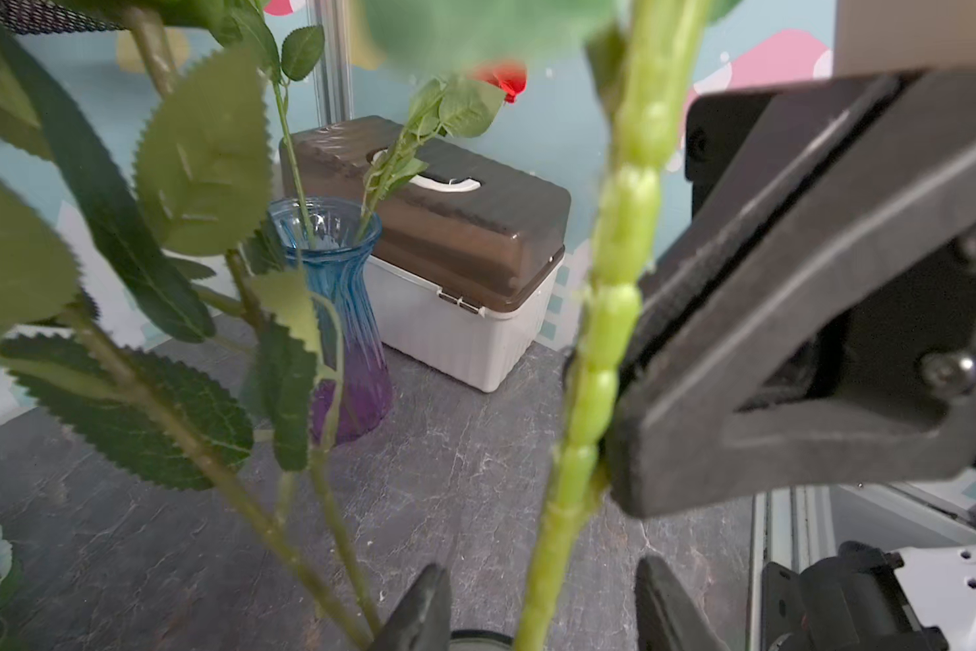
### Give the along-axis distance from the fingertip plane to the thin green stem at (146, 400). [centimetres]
1.9 cm.

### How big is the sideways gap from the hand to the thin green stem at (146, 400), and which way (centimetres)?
Left by 8.7 cm.

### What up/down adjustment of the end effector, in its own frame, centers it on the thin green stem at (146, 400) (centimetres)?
Up by 3.2 cm.

